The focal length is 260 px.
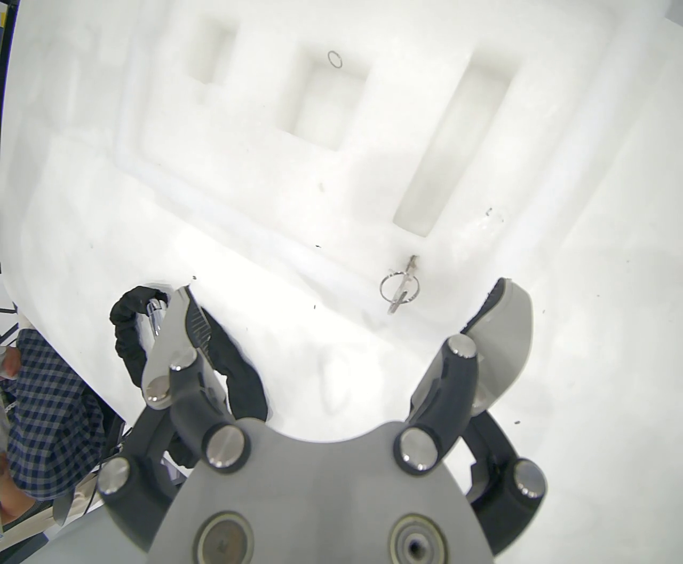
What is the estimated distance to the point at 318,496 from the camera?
5.0cm

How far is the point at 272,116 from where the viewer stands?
17.1 cm

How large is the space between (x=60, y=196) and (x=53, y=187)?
1.9cm

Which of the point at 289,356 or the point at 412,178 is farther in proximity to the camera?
the point at 289,356

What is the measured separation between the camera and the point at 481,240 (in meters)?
0.138

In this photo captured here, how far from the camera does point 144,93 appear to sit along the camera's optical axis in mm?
199

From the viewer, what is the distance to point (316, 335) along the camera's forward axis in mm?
225

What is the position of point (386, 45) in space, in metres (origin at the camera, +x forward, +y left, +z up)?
(0.140, -0.032, 0.127)

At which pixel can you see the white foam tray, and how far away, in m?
(370, 178), 0.157 m

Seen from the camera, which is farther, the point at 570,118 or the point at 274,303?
the point at 274,303

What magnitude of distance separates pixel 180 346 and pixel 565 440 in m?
0.261

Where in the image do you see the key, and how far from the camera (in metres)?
[400,288], 0.156 metres

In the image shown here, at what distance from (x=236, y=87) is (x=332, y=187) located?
100mm

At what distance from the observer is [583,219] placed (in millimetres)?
144

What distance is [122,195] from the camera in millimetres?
272

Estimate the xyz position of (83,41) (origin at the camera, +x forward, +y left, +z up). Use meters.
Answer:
(0.252, 0.278, 0.253)

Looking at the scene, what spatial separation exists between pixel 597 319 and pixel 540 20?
17.6 cm

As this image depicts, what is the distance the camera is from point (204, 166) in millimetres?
192
